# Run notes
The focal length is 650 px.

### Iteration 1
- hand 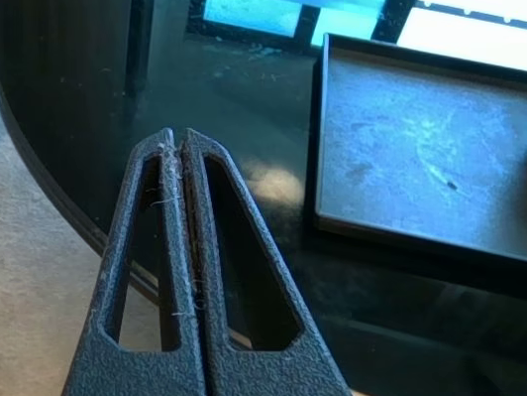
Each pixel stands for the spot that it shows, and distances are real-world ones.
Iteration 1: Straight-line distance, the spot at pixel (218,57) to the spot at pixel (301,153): 14.1 centimeters.

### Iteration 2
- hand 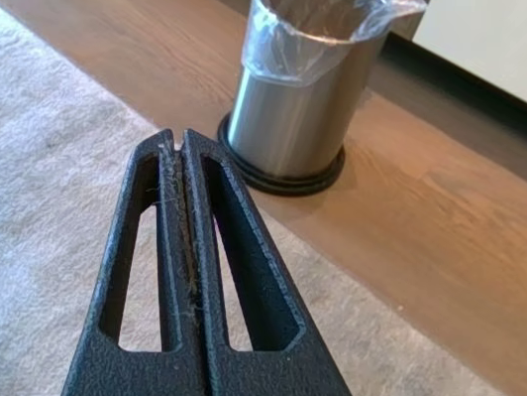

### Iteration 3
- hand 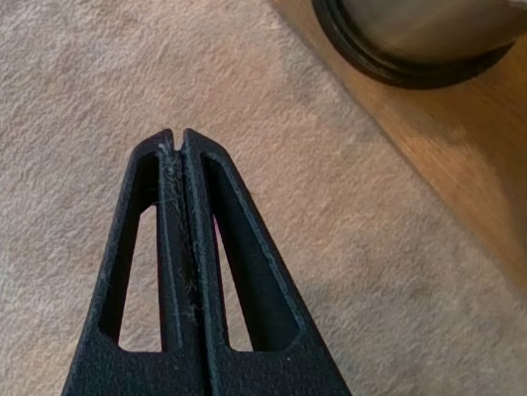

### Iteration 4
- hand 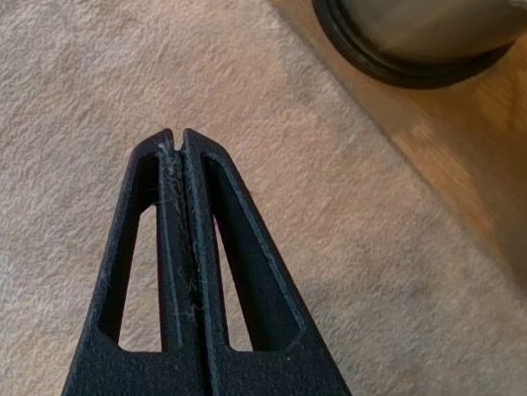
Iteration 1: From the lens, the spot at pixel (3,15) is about 60.9 centimeters away.
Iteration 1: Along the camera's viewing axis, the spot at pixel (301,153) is 57.0 centimeters out.
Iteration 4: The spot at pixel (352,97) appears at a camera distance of 71.2 centimeters.
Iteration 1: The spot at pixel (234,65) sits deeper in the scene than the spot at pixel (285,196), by 10.5 centimeters.
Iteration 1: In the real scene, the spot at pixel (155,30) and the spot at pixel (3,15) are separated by 15.3 centimeters, point to point.
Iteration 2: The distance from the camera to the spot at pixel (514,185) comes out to 128.3 centimeters.
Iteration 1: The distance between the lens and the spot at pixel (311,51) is 67.6 centimeters.
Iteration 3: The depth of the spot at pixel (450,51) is 65.7 centimeters.
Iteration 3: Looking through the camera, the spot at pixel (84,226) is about 63.8 centimeters away.
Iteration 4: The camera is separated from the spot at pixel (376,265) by 70.8 centimeters.
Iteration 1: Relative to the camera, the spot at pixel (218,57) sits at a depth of 63.8 centimeters.
